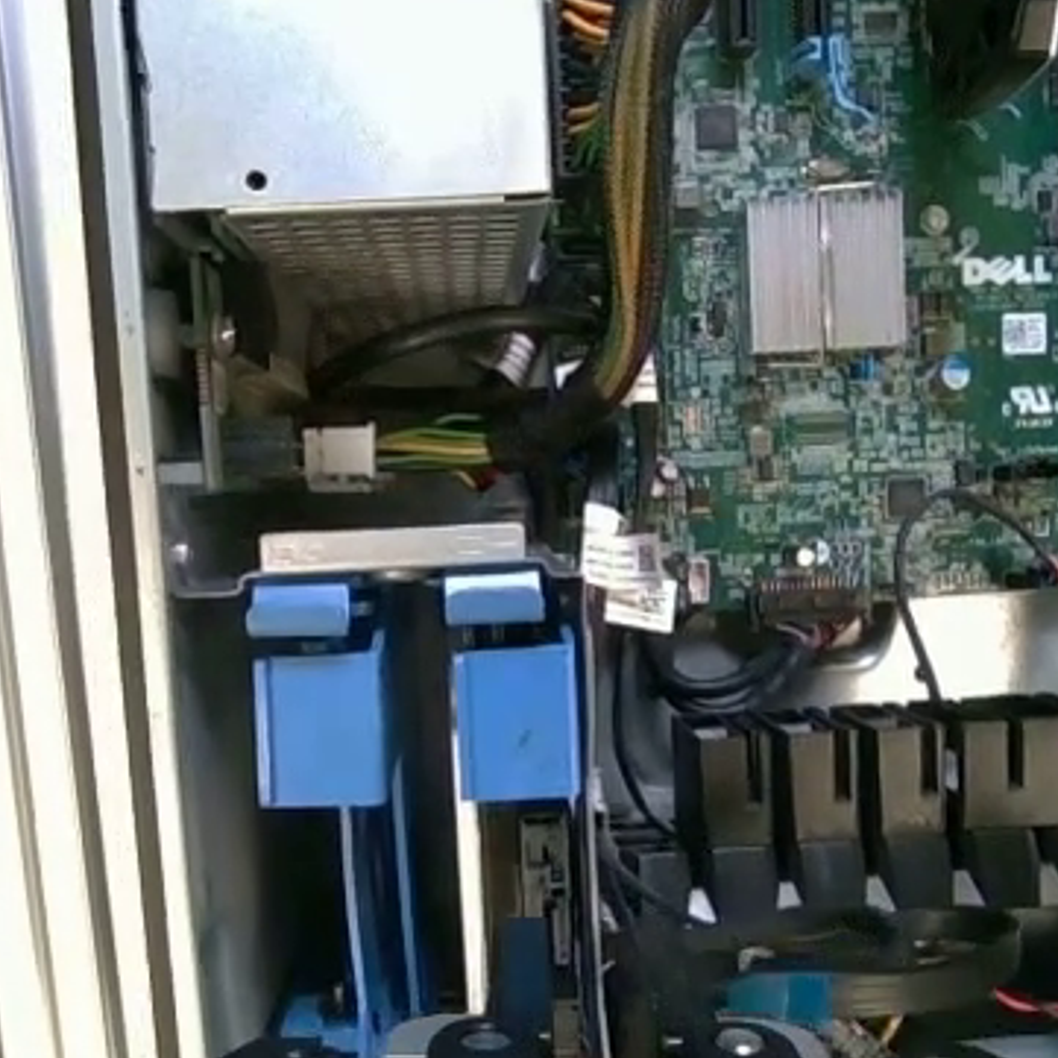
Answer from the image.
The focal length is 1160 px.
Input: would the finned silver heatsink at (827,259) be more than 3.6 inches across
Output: No.
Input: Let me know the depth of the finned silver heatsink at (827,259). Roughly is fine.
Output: Approximately 13 inches.
